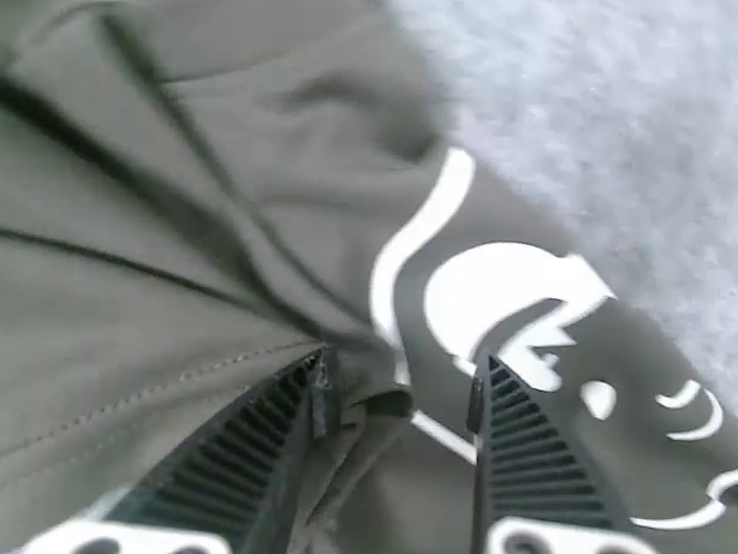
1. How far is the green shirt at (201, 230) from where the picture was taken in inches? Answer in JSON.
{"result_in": 5}
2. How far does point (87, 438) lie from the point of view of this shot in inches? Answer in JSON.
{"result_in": 5}
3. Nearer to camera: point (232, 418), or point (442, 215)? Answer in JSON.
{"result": "point (232, 418)"}
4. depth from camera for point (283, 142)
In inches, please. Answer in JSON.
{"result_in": 5}
